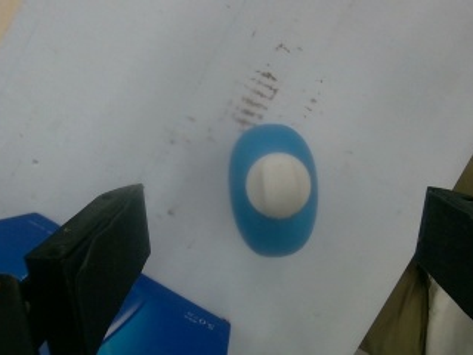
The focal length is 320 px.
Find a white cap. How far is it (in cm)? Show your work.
Position in the image: (278, 178)
Edges: (277, 153), (277, 218)
Size in the image = 218 - 153 = 65 px
Physical size ~ 3.2 cm
Distance = focal length * physical size / size in the image = 320 * 3.2 / 65 = 15.8 cm
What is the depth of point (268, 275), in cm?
35.4
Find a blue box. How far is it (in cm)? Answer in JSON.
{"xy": [161, 326], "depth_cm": 28.2}
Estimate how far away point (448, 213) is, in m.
0.084
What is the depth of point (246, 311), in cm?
35.5
